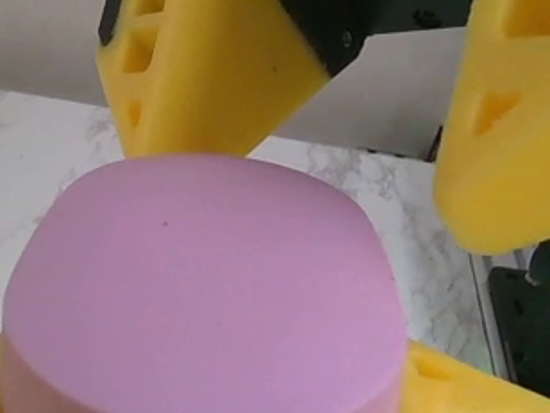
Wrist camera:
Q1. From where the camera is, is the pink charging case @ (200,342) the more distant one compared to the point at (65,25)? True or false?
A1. False

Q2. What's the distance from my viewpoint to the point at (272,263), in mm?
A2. 71 mm

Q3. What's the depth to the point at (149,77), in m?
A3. 0.133 m

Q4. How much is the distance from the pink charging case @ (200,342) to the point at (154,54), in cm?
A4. 8.7 cm

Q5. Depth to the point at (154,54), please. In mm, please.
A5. 135 mm

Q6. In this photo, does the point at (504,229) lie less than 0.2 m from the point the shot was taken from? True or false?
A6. True

